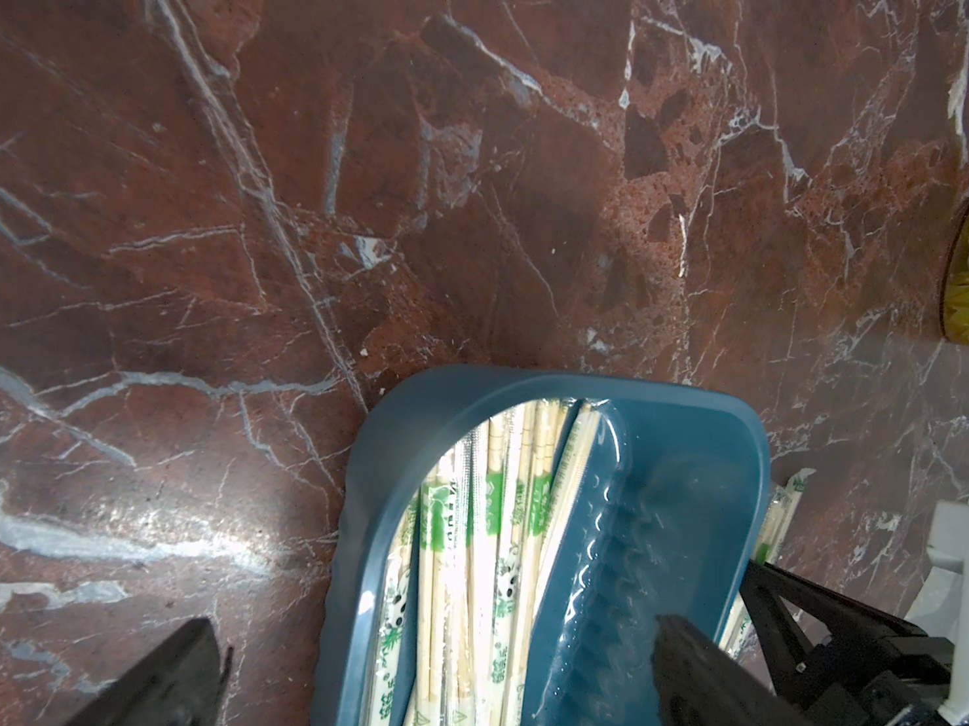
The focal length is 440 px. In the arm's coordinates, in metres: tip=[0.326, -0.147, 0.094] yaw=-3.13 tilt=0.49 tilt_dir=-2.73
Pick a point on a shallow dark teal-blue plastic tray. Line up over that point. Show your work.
Shallow dark teal-blue plastic tray: pixel (674, 492)
Spot straight below the gripper: (336, 475)
Error right in the image ≈ 0.147 m
Error up in the image ≈ -0.025 m
Image right, in the arm's axes = (cos(yaw), sin(yaw)) = (cos(-3.13), sin(-3.13)) = (-1.000, -0.012)
Image up, in the arm's axes = (-sin(yaw), cos(yaw)) = (0.012, -1.000)
Move = error right * image right + error up * image up = 0.147 * (-1.000, -0.012) + (-0.025) * (0.012, -1.000) = (-0.147, 0.023) m
Goal = tip + move = (0.326, -0.147) + (-0.147, 0.023) = (0.179, -0.124) m
Length of the move = sqrt((-0.147)^2 + 0.023^2) = 0.149 m
Lined up before the move (within 0.02 m)? 0.149 >= 0.02, so no
